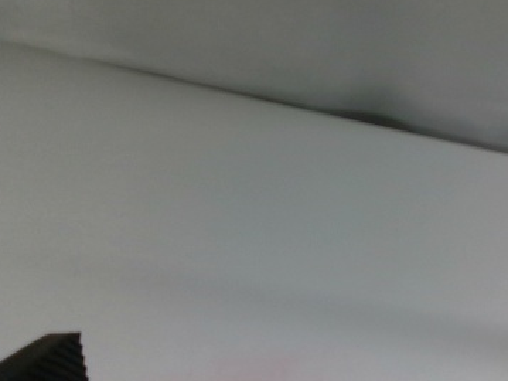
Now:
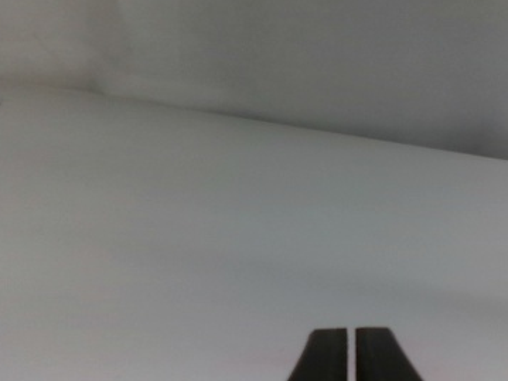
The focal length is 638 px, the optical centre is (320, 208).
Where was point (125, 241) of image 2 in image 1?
[37, 250]
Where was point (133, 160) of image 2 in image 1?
[34, 139]
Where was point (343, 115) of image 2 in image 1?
[246, 77]
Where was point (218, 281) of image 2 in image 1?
[128, 295]
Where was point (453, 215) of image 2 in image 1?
[343, 206]
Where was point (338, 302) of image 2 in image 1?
[236, 314]
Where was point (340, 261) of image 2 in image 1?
[239, 266]
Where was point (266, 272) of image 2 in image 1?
[172, 282]
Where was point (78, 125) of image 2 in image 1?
out of view
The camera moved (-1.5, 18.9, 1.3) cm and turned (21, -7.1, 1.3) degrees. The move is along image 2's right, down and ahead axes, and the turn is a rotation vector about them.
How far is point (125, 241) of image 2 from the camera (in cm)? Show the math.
Same point in image 1: (37, 250)
Lens distortion: small
Corrected for the turn = (37, 250) rotated by (-21, 7.1, -1.3) degrees = (109, 500)
Disparity in y = 500 - 241 = 259 px
Pixels from centre = 500 - 208 = 292 px
Depth = (focal length * move down - pixels from centre * move ahead) / disparity = (638 * 18.9 - 292 * 1.3) / 259 = (12058.2 - 379.6) / 259 = 11678.6 / 259 = 45.1 cm
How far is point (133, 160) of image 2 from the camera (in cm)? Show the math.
Same point in image 1: (34, 139)
Lens distortion: small
Corrected for the turn = (34, 139) rotated by (-21, 7.1, -1.3) degrees = (119, 381)
Disparity in y = 381 - 160 = 221 px
Pixels from centre = 381 - 208 = 173 px
Depth = (focal length * move down - pixels from centre * move ahead) / disparity = (638 * 18.9 - 173 * 1.3) / 221 = (12058.2 - 224.9) / 221 = 11833.3 / 221 = 53.5 cm
